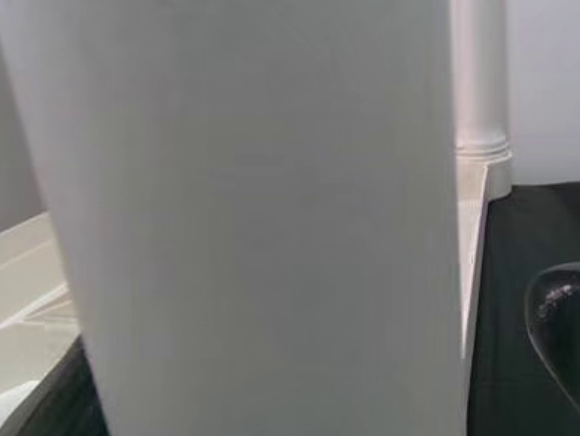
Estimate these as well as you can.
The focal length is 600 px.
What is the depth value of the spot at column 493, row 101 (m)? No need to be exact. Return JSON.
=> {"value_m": 0.47}
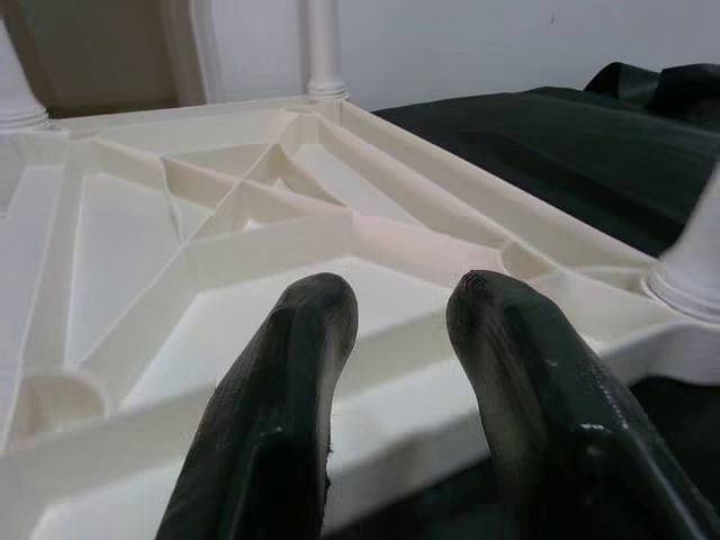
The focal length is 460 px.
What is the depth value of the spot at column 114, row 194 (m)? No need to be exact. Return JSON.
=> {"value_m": 0.35}
